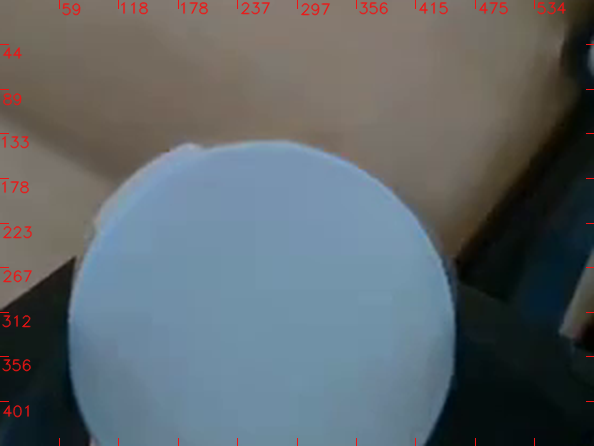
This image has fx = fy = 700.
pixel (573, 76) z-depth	22.8 centimeters.
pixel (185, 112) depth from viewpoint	21.2 centimeters.
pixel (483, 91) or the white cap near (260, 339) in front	The white cap near (260, 339).
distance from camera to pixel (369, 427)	8.2 centimeters.
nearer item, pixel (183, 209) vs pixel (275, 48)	Pixel (183, 209).
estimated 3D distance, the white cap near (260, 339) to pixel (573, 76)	18.3 centimeters.
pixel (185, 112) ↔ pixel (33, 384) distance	15.6 centimeters.
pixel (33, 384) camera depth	6.4 centimeters.
